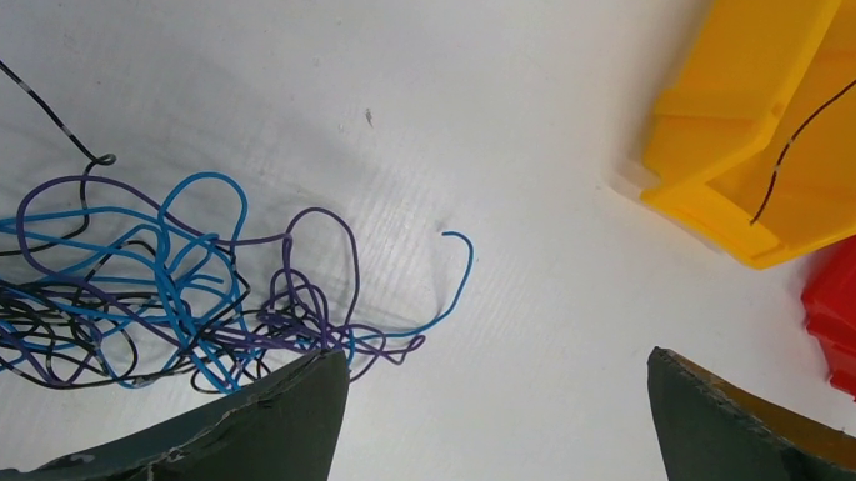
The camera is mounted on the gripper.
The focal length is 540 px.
left/right shift for the glossy yellow plastic bin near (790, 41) (centimetres) = right: 13.3
